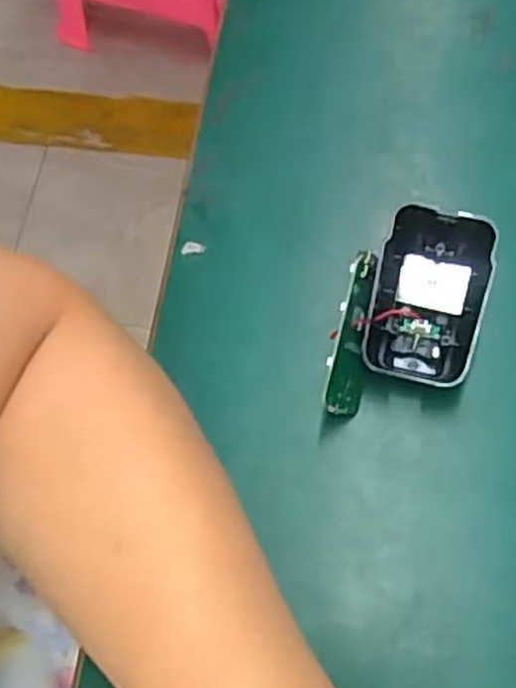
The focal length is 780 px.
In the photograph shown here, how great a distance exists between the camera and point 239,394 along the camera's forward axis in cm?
33.1

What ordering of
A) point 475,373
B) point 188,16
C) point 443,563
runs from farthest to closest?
1. point 188,16
2. point 475,373
3. point 443,563

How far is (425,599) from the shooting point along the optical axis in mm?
286

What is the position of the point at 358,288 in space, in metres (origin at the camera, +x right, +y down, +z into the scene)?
(0.040, -0.022, 0.303)

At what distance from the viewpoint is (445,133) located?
14.75 inches

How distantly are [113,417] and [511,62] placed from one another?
27.8 centimetres

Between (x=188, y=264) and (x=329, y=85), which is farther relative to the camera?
(x=329, y=85)

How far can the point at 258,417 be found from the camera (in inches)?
12.87

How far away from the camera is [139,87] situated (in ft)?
4.894

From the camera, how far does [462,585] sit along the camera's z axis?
286 mm

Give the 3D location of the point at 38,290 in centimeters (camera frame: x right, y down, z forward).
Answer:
(-7.4, -1.8, 27.8)

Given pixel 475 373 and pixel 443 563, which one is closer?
pixel 443 563

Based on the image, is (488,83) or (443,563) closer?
(443,563)

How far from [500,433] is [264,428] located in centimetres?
9.7

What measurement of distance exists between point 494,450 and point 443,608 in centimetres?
6.5

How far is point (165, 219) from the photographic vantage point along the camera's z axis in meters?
1.302

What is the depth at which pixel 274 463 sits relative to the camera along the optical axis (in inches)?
12.46

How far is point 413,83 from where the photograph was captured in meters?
0.385

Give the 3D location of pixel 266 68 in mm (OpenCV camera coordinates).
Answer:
(5, -142, 404)

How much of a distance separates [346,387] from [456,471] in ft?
0.181

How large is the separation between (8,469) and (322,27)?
283mm

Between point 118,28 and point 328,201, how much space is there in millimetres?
1188

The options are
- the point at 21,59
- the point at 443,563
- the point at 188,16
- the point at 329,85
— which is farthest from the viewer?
the point at 21,59
